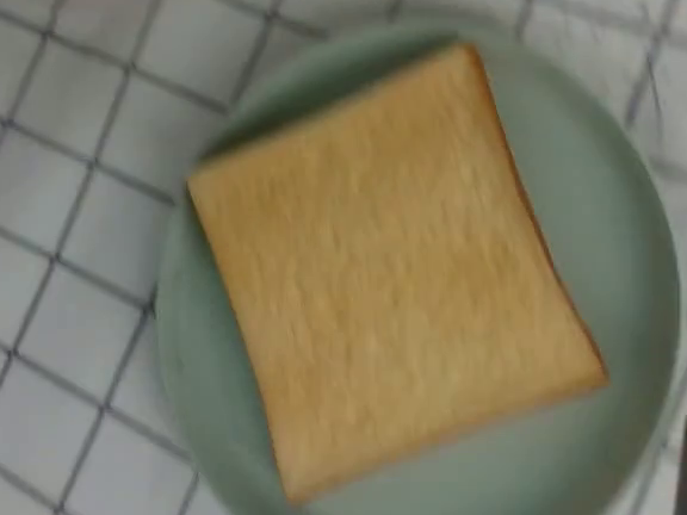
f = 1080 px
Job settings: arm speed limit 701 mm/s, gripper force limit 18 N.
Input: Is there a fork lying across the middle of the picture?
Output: No, there isn't.
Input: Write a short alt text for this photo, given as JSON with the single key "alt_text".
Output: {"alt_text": "A square slice of toasted bread on a pale green plate, set on a white cloth with a dark grid pattern."}
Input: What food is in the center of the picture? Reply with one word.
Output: Bread
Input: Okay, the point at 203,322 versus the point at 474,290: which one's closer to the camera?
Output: the point at 474,290
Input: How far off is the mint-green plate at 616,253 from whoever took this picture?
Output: 37.5 cm
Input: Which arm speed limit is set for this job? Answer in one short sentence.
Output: The arm speed limit is 701 mm/s.
